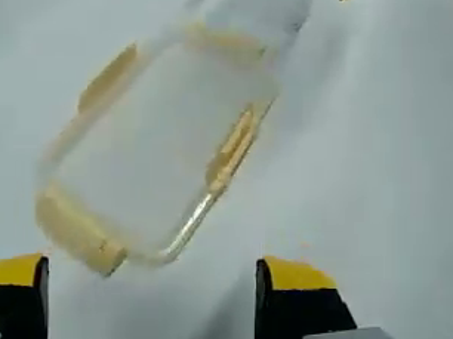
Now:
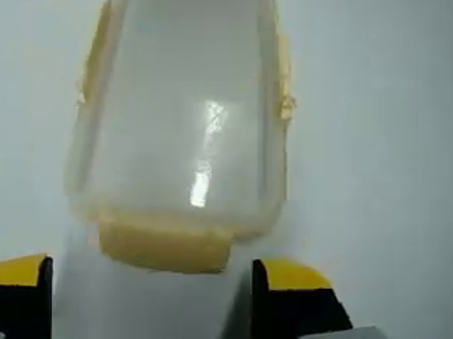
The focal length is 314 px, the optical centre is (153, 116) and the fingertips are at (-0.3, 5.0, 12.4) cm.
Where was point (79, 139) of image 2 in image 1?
[62, 137]
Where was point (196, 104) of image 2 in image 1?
[162, 154]
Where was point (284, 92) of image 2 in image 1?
[225, 168]
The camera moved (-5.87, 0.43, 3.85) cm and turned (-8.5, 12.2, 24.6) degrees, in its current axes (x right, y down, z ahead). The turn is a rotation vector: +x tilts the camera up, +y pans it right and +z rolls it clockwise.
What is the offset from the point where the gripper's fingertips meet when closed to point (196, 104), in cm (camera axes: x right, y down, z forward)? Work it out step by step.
In image 1: (162, 154)
Lens distortion: small
With the camera's turn undone = (162, 154) rotated by (8.5, -12.2, -24.6) degrees = (102, 116)
Disparity in x = 102 − 196 = -94 px
Pixels from centre = 102 − 153 = -51 px
Depth = (focal length × move right − pixels from centre × move ahead) ÷ disparity = (314 × (-5.87) − (-51) × 3.85) ÷ (-94) = (-1843.18 − (-196.35)) ÷ (-94) = -1646.83 ÷ (-94) = 17.5 cm
Right of the camera = (x − centre x) × depth ÷ focal length = (196 − 153) × 17.5 ÷ 314 = 2.4 cm
Down from the camera = (y − centre y) × depth ÷ focal length = (104 − 116) × 17.5 ÷ 314 = -0.7 cm
From the fingertips = (right, down, depth) − fingertips = (2.4, -0.7, 17.5) − (-0.3, 5.0, 12.4) = (2.7, -5.7, 5.1) cm
If I closed now, would that point be between the fingertips? no
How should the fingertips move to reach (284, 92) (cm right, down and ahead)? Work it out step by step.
In image 1: (225, 168)
Lens distortion: small
With the camera's turn undone = (225, 168) rotated by (8.5, -12.2, -24.6) degrees = (163, 102)
Disparity in x = 163 − 284 = -121 px
Pixels from centre = 163 − 153 = 10 px
Depth = (focal length × move right − pixels from centre × move ahead) ÷ disparity = (314 × (-5.87) − 10 × 3.85) ÷ (-121) = (-1843.18 − 38.5) ÷ (-121) = -1881.68 ÷ (-121) = 15.6 cm
Right of the camera ≈ 7.0 cm
Down from the camera ≈ -1.3 cm
From the fingertips = (right, down, depth) − fingertips = (7.0, -1.3, 15.6) − (-0.3, 5.0, 12.4) = (7.3, -6.3, 3.2) cm
If I closed now, would that point be between the fingertips? no
